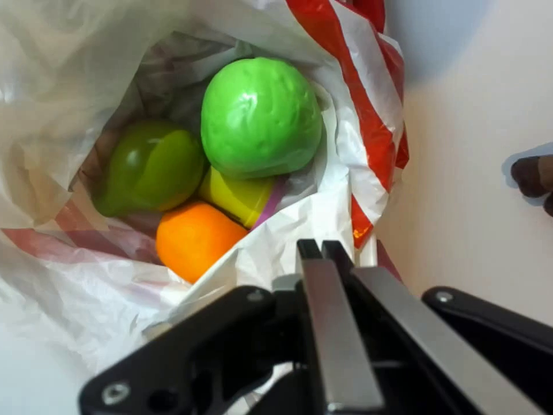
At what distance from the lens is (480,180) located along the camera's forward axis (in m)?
0.364

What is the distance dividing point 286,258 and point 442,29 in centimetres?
19.5

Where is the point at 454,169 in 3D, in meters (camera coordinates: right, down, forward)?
(0.144, -0.031, 0.358)

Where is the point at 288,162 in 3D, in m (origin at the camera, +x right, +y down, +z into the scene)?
(0.007, -0.028, 0.264)

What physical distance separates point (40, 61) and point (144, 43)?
0.192 feet

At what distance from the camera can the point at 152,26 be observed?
0.236 meters

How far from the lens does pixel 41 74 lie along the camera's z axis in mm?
217

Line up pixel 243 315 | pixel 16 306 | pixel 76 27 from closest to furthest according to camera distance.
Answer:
pixel 243 315
pixel 76 27
pixel 16 306

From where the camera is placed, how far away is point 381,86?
23.7 cm

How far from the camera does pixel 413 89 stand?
32.3 cm

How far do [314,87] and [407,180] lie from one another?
0.139 m

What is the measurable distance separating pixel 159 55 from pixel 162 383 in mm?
236

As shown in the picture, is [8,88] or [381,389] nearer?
[381,389]

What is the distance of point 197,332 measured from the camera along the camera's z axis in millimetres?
98

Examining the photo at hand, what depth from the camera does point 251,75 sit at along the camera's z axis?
241 millimetres

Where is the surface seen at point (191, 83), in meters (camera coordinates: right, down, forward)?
(-0.060, -0.087, 0.293)

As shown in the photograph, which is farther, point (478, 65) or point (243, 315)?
point (478, 65)

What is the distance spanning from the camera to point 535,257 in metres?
0.405

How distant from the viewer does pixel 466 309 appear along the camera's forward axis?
11.8cm

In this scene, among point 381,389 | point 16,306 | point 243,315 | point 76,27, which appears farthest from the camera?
point 16,306

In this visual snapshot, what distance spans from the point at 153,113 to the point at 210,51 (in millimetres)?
69

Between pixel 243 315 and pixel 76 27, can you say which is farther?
pixel 76 27

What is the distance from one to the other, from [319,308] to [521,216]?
342 millimetres
